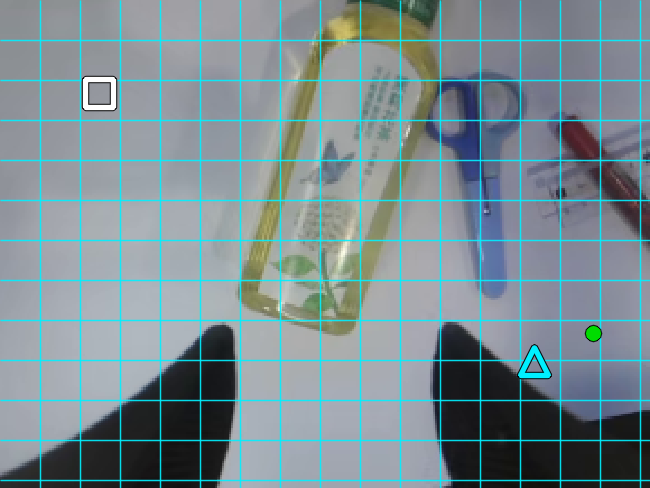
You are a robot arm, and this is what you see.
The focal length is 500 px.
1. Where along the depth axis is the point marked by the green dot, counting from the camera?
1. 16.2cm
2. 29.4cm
2
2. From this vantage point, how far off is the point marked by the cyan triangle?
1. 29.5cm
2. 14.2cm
1
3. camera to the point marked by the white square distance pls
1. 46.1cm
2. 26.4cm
2
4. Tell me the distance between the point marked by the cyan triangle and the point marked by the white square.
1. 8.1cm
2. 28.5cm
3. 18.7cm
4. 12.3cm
2
